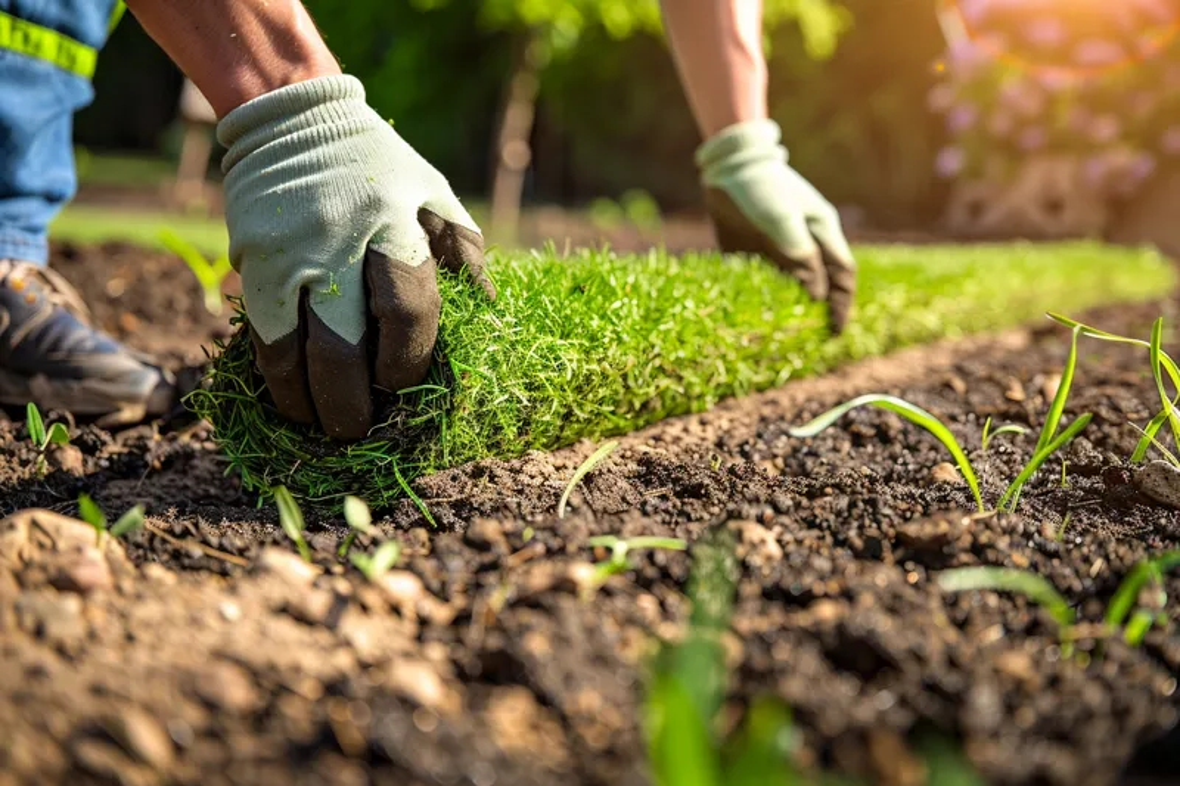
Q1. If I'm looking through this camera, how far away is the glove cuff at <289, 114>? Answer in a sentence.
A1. I'd say 730 millimetres.

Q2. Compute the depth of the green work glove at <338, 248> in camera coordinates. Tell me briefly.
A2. Looks like 716 millimetres.

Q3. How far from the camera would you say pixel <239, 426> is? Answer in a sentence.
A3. The camera is 761 millimetres from pixel <239, 426>.

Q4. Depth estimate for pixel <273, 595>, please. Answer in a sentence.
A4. The camera is 563 millimetres from pixel <273, 595>.

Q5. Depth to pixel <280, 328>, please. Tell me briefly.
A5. Roughly 717 millimetres from the viewpoint.

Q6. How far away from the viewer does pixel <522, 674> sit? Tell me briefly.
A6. About 516 millimetres from the camera.

